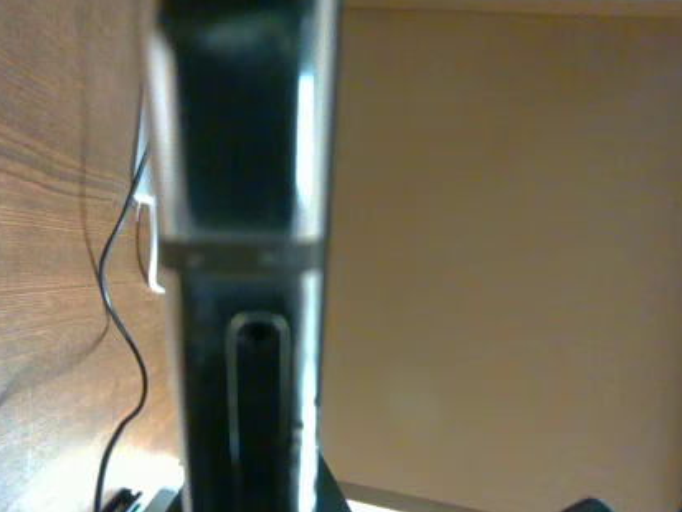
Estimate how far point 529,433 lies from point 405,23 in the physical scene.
approximately 70.7cm
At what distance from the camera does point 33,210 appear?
approximately 34.0cm
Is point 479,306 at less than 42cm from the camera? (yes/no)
no
